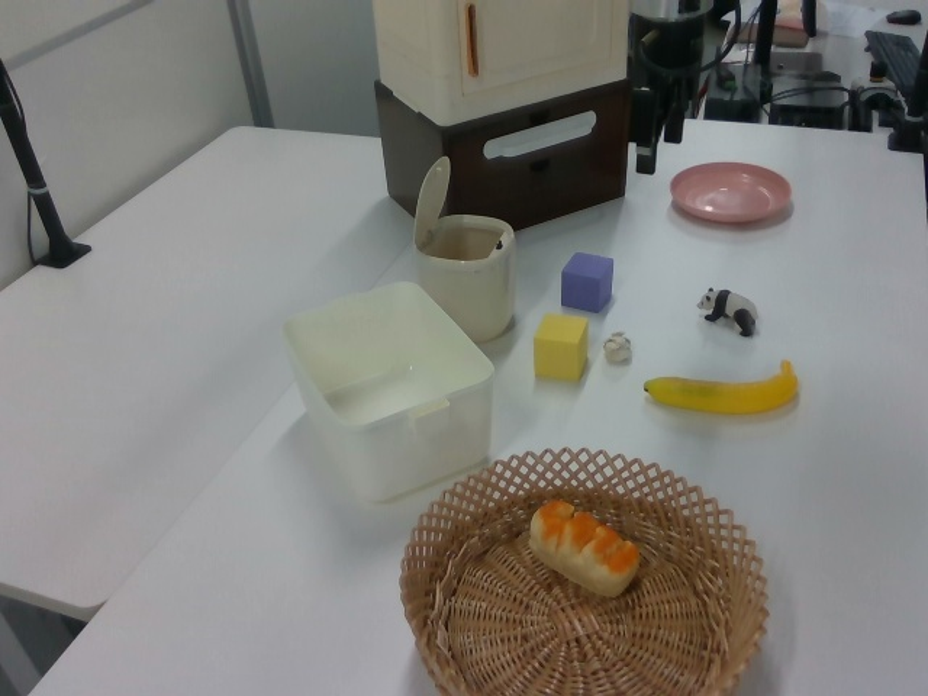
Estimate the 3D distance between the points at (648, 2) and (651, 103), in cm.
10.1
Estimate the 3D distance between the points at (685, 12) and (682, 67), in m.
0.060
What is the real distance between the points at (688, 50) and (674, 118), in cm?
12.7
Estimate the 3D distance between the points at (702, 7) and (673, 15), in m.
0.033
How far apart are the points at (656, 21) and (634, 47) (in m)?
0.040
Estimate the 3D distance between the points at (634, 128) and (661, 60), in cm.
7.5
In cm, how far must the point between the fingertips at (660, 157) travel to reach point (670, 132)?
4.6
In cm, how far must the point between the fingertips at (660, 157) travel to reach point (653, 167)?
5.1
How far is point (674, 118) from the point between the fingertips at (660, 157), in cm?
5.4
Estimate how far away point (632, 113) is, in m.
0.951
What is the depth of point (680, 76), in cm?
99.7
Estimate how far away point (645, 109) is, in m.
0.942
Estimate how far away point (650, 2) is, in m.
0.903
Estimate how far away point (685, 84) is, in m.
0.992
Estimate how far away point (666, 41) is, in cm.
92.5
